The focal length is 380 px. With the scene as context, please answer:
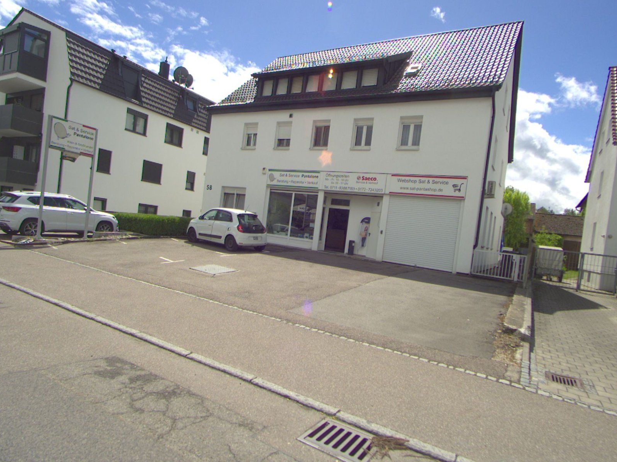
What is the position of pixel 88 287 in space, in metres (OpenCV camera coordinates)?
(-4.28, 1.06, 7.29)

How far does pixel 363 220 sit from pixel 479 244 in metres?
4.95

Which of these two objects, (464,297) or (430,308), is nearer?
(430,308)

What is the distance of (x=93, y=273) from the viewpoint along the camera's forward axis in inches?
341

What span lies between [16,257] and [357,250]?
12645mm

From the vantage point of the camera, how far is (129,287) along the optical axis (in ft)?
25.3

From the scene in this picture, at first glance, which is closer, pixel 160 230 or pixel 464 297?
pixel 464 297

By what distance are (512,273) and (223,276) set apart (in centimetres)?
1162

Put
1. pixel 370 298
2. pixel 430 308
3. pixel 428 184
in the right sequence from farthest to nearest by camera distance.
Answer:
pixel 428 184 → pixel 370 298 → pixel 430 308

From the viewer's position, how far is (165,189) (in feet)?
86.7

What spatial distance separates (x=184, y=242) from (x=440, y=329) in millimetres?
12080

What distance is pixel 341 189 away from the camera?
676 inches

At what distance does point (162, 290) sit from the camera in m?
7.70

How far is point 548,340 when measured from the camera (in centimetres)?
693

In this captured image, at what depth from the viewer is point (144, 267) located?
9.92m

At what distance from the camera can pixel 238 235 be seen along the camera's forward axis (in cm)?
1399

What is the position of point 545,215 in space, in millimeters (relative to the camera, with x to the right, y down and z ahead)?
(26998, -1745, 43874)

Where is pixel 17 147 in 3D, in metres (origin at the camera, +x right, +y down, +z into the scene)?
(-17.49, -4.83, 22.64)

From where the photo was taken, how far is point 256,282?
9296 mm

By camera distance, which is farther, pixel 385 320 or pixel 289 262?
pixel 289 262

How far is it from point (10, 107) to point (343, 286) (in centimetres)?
2194

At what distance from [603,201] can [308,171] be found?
15.4 meters

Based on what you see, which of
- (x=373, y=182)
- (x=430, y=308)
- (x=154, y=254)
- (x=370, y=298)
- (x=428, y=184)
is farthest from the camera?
(x=373, y=182)
